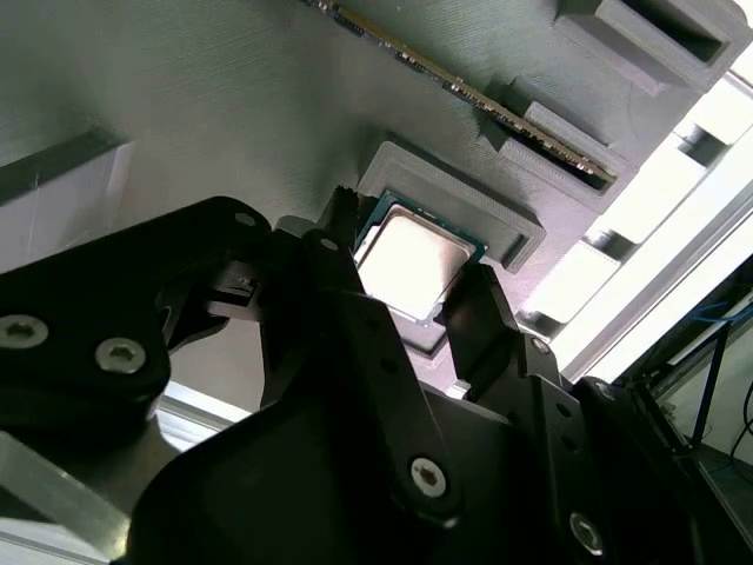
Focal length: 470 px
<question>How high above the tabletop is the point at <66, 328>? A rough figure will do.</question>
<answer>Around 0.09 m</answer>
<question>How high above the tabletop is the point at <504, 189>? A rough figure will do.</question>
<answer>Around 0.00 m</answer>
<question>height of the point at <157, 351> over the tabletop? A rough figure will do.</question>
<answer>Around 0.09 m</answer>
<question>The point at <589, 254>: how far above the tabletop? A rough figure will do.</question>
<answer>Around 0.00 m</answer>
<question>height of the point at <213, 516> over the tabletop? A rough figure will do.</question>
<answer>Around 0.11 m</answer>
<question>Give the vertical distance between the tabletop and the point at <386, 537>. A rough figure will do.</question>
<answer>Around 0.11 m</answer>
